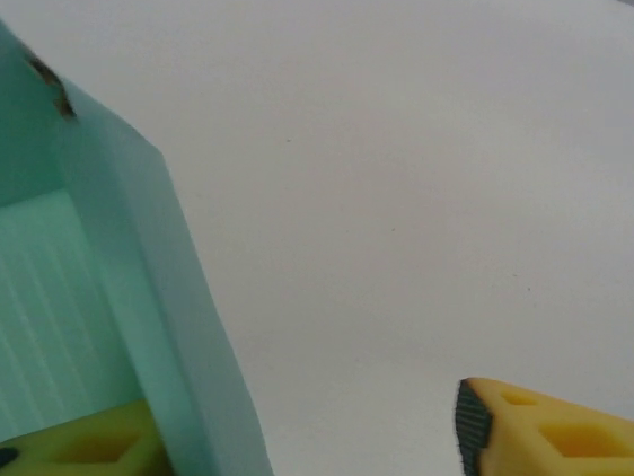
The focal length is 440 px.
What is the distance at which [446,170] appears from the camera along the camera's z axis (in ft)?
0.807

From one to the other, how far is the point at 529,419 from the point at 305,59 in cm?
25.1

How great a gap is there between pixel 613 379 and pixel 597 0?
0.257 m

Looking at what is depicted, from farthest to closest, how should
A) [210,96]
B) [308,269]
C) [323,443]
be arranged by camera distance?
[210,96]
[308,269]
[323,443]

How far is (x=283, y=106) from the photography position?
0.261 meters

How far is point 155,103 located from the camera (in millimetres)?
261

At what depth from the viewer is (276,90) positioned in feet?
0.870

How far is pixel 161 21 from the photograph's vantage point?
285 millimetres

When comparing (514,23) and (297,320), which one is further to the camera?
(514,23)

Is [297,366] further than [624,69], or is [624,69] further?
[624,69]

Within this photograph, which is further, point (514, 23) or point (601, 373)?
point (514, 23)

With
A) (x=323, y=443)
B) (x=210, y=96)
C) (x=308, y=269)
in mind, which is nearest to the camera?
(x=323, y=443)

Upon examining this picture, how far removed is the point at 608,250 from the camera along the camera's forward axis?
0.750 ft

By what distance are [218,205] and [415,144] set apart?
0.116m

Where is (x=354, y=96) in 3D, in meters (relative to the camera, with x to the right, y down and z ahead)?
(0.023, -0.085, 0.264)

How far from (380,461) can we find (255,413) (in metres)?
0.060

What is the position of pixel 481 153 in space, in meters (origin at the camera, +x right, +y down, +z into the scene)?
(0.095, -0.049, 0.250)

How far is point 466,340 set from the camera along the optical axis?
0.696ft

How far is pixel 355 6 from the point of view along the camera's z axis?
0.291 meters

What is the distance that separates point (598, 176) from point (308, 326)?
187 millimetres

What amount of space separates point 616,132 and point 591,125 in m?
0.015

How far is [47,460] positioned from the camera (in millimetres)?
64

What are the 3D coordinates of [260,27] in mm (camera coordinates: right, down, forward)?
(-37, -135, 283)
